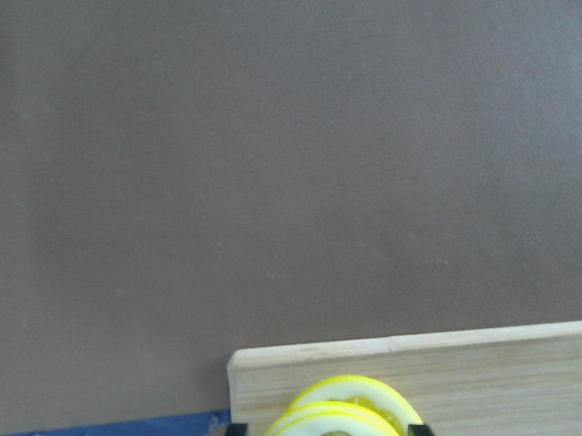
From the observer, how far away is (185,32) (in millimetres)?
189

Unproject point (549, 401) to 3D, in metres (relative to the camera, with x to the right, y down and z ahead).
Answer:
(0.101, 0.072, 0.164)

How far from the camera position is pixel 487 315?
18.4 cm

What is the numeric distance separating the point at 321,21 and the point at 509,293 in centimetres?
14.7

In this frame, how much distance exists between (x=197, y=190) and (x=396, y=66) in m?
0.10

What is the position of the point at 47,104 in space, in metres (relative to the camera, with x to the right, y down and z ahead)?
(-0.109, -0.050, 0.187)

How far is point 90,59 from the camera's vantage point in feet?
0.62

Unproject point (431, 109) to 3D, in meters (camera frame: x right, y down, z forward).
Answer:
(0.062, -0.048, 0.188)

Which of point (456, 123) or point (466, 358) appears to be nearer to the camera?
point (466, 358)

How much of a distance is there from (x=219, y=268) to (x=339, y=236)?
0.06 metres

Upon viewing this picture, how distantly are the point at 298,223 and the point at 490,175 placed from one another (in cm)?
8.8

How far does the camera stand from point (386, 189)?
186 millimetres

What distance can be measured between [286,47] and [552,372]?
175 mm

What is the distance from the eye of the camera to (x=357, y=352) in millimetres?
166

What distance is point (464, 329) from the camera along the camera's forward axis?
0.18 metres

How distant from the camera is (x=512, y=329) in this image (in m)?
0.17

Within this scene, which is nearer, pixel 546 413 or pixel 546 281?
pixel 546 413

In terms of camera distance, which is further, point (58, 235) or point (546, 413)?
point (58, 235)

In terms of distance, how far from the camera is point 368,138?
18.7cm

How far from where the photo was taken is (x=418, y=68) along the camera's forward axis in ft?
0.62

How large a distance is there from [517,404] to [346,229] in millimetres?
96
